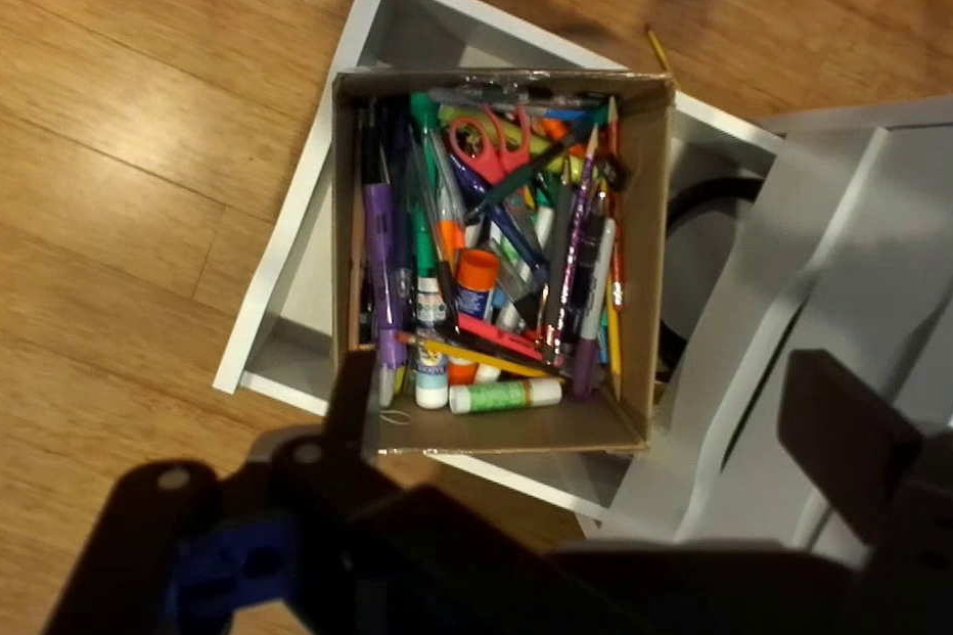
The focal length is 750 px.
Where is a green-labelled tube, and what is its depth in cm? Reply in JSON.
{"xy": [504, 396], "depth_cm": 52.7}
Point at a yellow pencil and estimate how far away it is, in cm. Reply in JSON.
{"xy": [486, 358], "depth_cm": 52.2}
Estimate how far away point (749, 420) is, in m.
0.451
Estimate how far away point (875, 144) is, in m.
0.423
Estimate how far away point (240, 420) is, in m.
1.041
